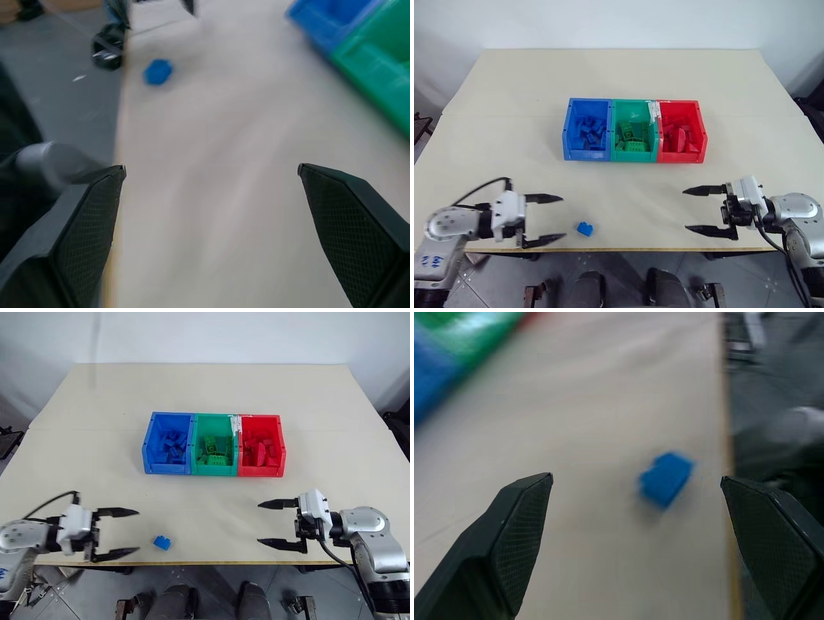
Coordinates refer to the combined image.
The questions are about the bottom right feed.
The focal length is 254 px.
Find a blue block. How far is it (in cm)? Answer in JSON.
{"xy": [666, 478], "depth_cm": 15.4}
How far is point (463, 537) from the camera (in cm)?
6.0
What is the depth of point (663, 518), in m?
0.149
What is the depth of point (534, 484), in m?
0.082
